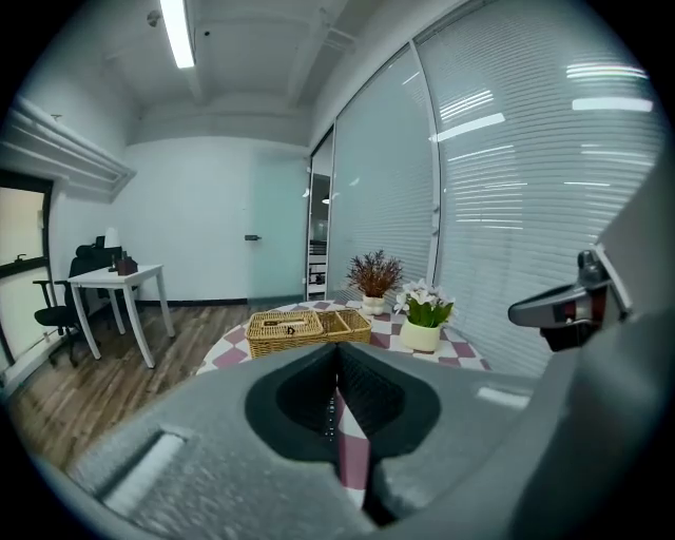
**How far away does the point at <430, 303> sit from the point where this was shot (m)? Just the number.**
0.40

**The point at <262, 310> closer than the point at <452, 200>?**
Nope.

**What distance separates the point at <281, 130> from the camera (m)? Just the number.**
1.95

